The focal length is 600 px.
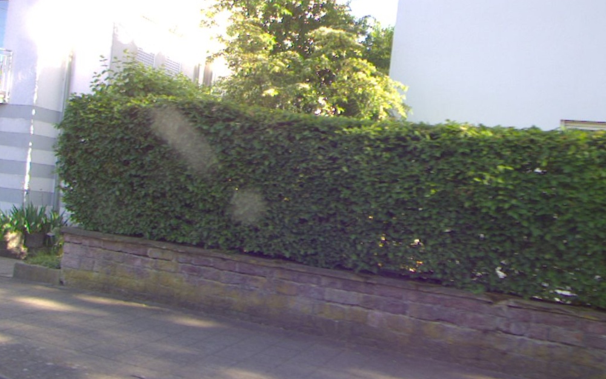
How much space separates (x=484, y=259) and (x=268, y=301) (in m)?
2.25

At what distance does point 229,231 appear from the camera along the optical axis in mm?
6536

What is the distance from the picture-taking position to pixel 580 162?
5150 millimetres

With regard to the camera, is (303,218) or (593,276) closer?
(593,276)

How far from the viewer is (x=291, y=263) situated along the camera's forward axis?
6.32 m

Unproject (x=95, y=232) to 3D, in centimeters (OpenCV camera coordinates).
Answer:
(-253, 51, 734)

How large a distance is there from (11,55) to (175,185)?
9100 millimetres

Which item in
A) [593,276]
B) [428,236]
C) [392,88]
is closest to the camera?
[593,276]

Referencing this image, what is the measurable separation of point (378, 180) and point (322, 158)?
2.05ft

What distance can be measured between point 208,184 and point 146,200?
890 mm

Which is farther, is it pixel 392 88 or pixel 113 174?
pixel 392 88

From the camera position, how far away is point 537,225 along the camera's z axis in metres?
5.29

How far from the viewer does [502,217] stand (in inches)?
212

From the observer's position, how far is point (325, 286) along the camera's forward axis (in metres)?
6.08

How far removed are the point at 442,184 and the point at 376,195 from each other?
64cm

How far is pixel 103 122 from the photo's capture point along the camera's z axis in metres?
7.16

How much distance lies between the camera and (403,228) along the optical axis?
575 cm

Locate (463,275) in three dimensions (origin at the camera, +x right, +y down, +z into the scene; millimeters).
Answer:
(1547, 800, 5695)

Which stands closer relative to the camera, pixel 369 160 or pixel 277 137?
pixel 369 160

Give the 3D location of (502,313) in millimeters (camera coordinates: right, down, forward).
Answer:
(1826, 1097, 5389)

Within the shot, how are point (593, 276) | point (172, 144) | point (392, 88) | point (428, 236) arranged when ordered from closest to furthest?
point (593, 276) → point (428, 236) → point (172, 144) → point (392, 88)

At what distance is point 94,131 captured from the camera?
719cm

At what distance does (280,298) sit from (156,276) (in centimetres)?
159
